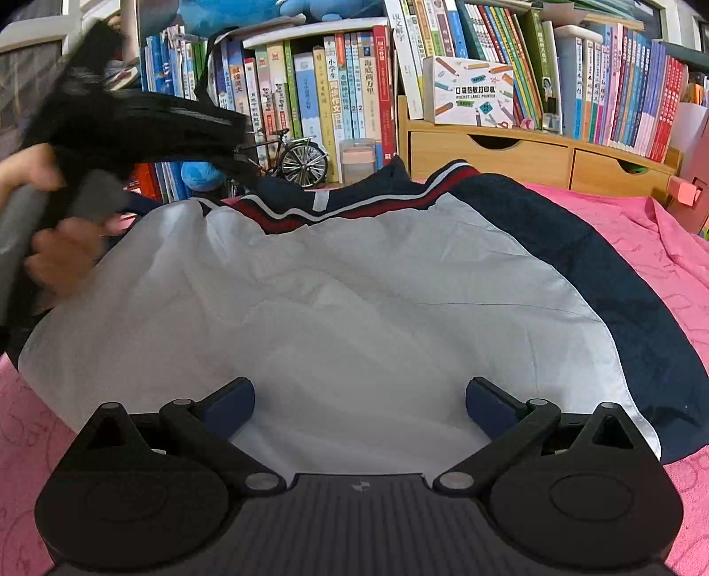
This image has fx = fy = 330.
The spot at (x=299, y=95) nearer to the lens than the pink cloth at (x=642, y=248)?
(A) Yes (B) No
B

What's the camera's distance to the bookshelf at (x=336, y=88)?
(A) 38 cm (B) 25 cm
A

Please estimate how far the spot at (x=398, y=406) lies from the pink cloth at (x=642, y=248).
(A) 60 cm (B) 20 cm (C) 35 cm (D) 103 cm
C

